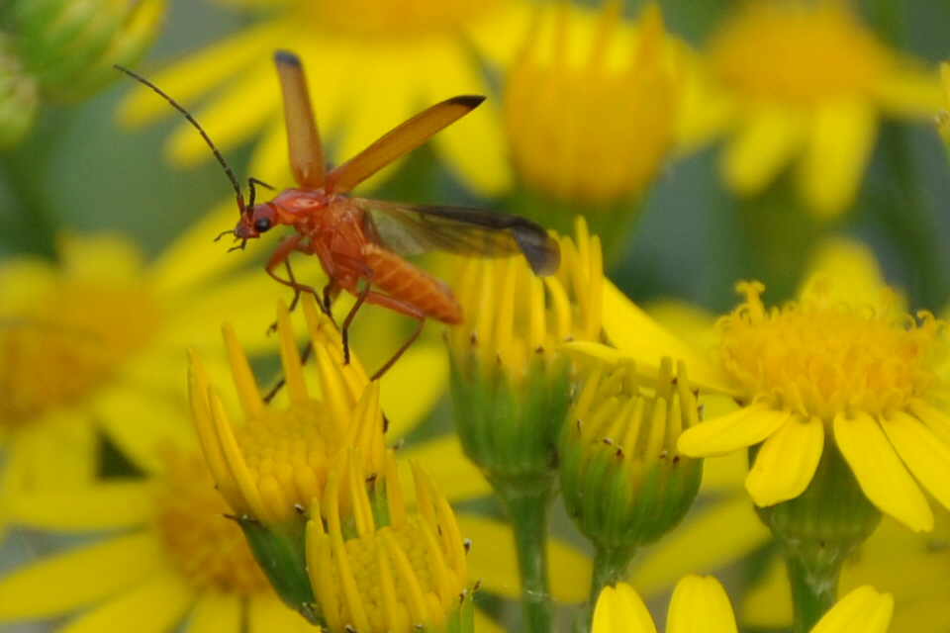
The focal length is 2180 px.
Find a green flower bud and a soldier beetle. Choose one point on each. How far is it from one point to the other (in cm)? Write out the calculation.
Green flower bud: at (627, 461), depth ≈ 7.9 cm
Soldier beetle: at (372, 221), depth ≈ 8.9 cm
Difference across the image ≈ 1.3 cm
Depth difference = 8.9 - 7.9 = 1.0 cm
Total distance = sqrt(difference across the image^2 + depth difference^2) = sqrt(1.3^2 + 1.0^2) = 1.6 cm
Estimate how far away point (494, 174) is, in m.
0.113
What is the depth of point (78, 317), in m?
0.115
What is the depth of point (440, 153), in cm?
11.6
